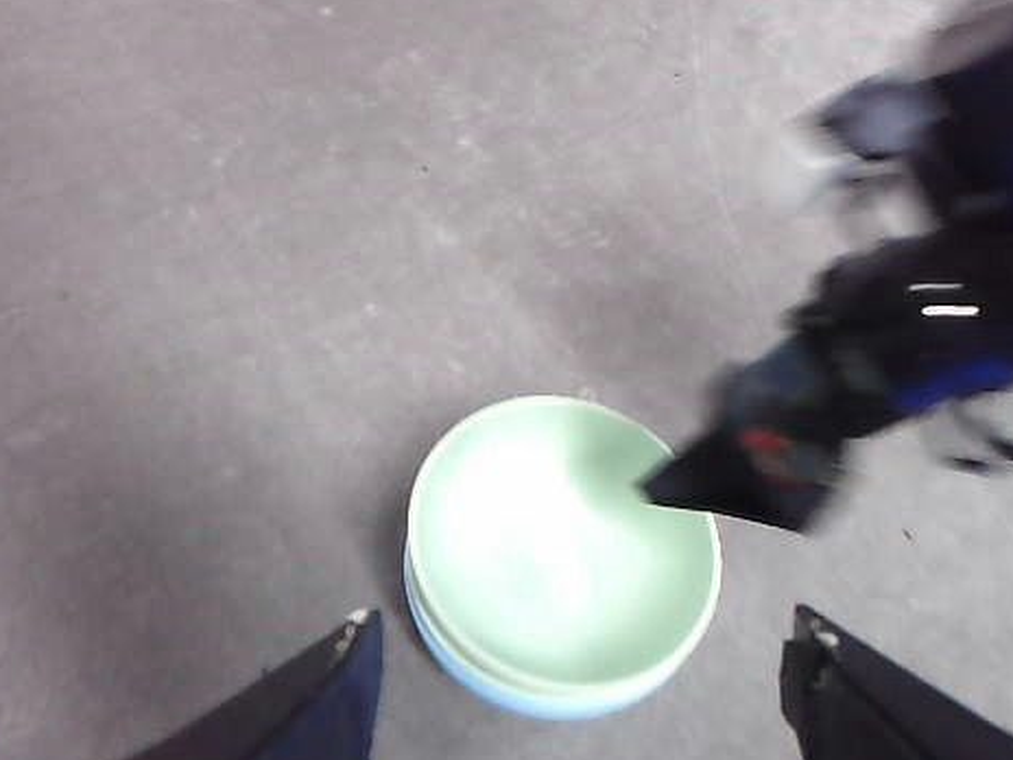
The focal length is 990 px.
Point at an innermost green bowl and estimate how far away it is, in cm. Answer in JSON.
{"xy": [566, 582], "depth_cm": 48.8}
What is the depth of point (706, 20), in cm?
82.0
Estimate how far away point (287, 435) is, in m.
0.52
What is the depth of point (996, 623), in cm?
55.2
